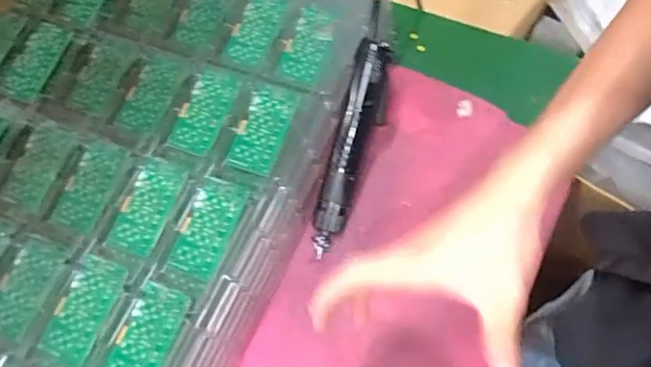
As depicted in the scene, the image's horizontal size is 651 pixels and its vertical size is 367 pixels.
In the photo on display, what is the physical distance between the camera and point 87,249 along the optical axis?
54.5 centimetres

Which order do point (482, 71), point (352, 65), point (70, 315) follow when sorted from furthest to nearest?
point (482, 71), point (352, 65), point (70, 315)

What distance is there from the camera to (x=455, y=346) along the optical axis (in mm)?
527

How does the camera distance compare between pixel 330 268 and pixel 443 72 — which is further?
pixel 443 72

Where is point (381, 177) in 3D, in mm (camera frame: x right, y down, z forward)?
(61, -6, 601)

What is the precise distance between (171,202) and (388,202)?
0.724 ft

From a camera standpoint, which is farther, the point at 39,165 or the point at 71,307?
the point at 39,165

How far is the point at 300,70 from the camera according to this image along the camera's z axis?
1.987ft

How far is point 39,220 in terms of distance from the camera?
1.891ft

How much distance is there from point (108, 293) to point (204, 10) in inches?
13.26

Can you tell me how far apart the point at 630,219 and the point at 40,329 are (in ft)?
1.74

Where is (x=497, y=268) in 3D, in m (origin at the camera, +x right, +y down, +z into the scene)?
(0.106, 0.052, 0.336)

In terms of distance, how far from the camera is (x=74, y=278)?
21.03 inches

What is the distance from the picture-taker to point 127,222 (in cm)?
55.8

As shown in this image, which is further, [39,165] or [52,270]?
[39,165]

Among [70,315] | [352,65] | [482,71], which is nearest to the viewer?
[70,315]

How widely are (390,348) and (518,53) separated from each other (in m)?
0.38

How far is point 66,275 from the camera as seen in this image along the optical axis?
0.54 meters

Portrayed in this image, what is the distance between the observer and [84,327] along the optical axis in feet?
1.69

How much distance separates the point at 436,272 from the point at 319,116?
0.890ft

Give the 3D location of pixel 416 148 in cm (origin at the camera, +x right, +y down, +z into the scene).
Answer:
(10.2, -3.8, 61.2)

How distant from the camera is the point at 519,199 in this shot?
1.152 feet

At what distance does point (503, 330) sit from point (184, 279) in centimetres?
32.3
